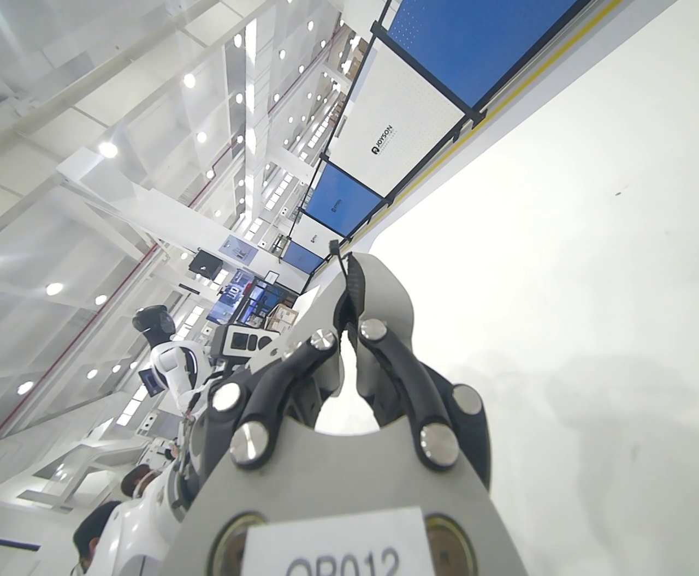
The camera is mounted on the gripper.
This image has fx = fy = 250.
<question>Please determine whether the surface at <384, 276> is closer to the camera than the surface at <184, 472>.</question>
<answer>Yes.</answer>
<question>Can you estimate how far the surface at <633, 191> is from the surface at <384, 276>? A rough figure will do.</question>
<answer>Approx. 21 cm.</answer>
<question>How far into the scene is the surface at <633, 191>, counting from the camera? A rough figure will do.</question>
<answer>Approx. 18 cm.</answer>
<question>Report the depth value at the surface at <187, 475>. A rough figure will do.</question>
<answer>Approx. 18 cm.</answer>
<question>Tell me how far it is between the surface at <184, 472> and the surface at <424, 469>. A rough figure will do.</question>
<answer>Approx. 22 cm.</answer>
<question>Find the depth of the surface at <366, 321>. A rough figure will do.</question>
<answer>Approx. 9 cm.</answer>
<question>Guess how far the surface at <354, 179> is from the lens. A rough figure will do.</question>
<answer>Approx. 287 cm.</answer>
